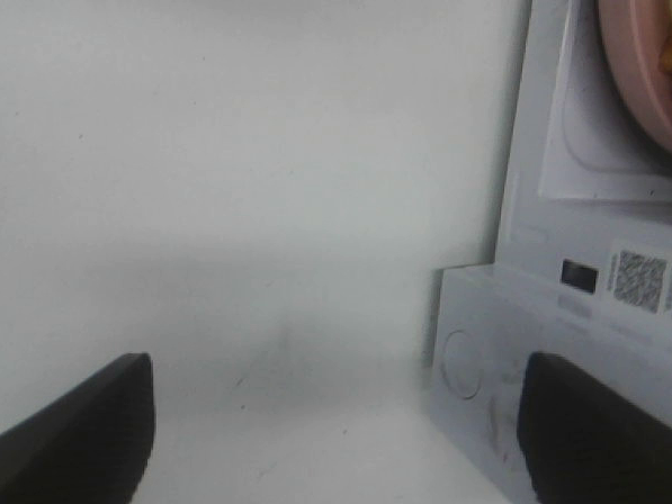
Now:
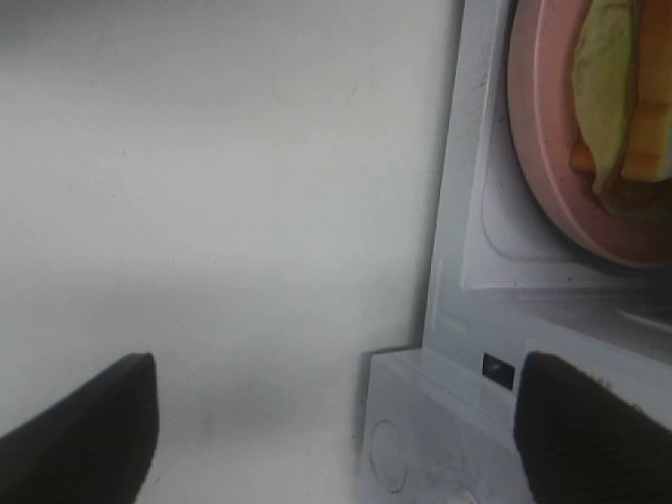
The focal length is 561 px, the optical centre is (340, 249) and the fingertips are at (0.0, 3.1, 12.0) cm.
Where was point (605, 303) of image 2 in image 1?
out of view
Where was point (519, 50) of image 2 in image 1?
out of view
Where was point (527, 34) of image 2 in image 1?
out of view
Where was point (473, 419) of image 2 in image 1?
[553, 318]
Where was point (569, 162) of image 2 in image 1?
[658, 62]
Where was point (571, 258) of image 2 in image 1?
[654, 170]
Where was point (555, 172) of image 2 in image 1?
[648, 66]
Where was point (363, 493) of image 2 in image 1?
[434, 404]
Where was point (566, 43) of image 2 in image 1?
out of view
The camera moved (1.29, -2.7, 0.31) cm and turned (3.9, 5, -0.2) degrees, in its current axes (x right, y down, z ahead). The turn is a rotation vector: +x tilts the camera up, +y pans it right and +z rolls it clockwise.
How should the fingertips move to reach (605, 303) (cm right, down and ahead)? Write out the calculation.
Same point in image 1: out of view, so can't triangulate
Estimated depth ≈ 31.4 cm
Right of the camera = (x − centre x) × depth ÷ focal length = (605 − 340) × 31.4 ÷ 561 = 14.8 cm
Down from the camera = (y − centre y) × depth ÷ focal length = (303 − 249) × 31.4 ÷ 561 = 3.0 cm
Offset = (right, down, depth) − fingertips = (14.8, 3.0, 31.4) − (0.0, 3.1, 12.0) = (14.8, -0.1, 19.4) cm
Would the fingertips close on that exact spot? no
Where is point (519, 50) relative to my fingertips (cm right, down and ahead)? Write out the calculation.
Same point in image 1: out of view, so can't triangulate
Estimated depth ≈ 25.9 cm
Right of the camera = (x − centre x) × depth ÷ focal length = (519 − 340) × 25.9 ÷ 561 = 8.3 cm
Down from the camera = (y − centre y) × depth ÷ focal length = (50 − 249) × 25.9 ÷ 561 = -9.2 cm
Offset = (right, down, depth) − fingertips = (8.3, -9.2, 25.9) − (0.0, 3.1, 12.0) = (8.3, -12.3, 13.9) cm
Would the fingertips close on that exact spot? no
